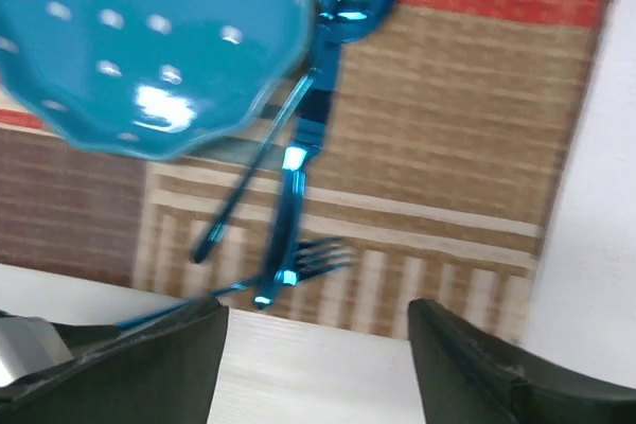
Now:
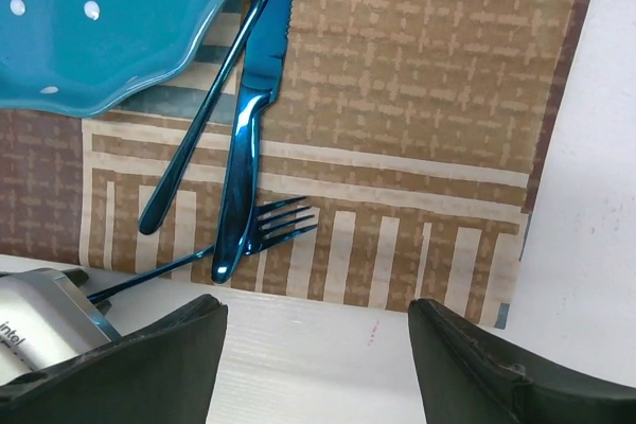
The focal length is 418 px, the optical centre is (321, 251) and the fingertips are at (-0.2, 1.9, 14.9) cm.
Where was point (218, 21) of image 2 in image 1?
[278, 85]
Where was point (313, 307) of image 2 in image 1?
[340, 335]
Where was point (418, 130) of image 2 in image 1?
[440, 183]
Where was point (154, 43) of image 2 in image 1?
[219, 101]
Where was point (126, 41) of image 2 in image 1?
[195, 98]
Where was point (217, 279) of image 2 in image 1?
[257, 306]
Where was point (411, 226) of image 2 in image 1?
[432, 266]
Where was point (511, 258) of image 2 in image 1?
[521, 298]
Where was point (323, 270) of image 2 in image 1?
[352, 302]
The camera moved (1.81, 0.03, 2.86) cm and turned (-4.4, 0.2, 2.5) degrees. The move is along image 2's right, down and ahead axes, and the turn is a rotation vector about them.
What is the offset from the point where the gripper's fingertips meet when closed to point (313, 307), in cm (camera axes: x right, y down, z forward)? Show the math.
Match in image 1: (340, 335)
Lens distortion: small
With the camera's turn undone = (340, 335) rotated by (4.4, -0.2, -2.5) degrees = (341, 301)
Shift in x = 341 - 313 = 28 px
Pixels from centre = 341 - 321 = 20 px
Depth = (focal length * move right - pixels from centre * move ahead) / shift = (418 * 1.81 - 20 * 2.86) / 28 = (756.58 - 57.2) / 28 = 699.38 / 28 = 25.0 cm
Right of the camera = (x - centre x) * depth / focal length = (313 - 321) * 25.0 / 418 = -0.5 cm
Down from the camera = (y - centre y) * depth / focal length = (307 - 251) * 25.0 / 418 = 3.3 cm
From the fingertips = (right, down, depth) - fingertips = (-0.5, 3.3, 25.0) - (-0.2, 1.9, 14.9) = (-0.3, 1.4, 10.1) cm
Between the fingers? no
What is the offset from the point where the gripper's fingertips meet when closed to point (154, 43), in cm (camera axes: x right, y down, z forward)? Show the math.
Match in image 1: (219, 101)
Lens distortion: small
With the camera's turn undone = (219, 101) rotated by (4.4, -0.2, -2.5) degrees = (207, 68)
Shift in x = 207 - 154 = 53 px
Pixels from centre = 207 - 321 = -114 px
Depth = (focal length * move right - pixels from centre * move ahead) / shift = (418 * 1.81 - (-114) * 2.86) / 53 = (756.58 - (-326.04)) / 53 = 1082.62 / 53 = 20.4 cm
Right of the camera ≈ -8.3 cm
Down from the camera ≈ -10.2 cm
From the fingertips = (right, down, depth) - fingertips = (-8.3, -10.2, 20.4) - (-0.2, 1.9, 14.9) = (-8.1, -12.1, 5.5) cm
Between the fingers? no
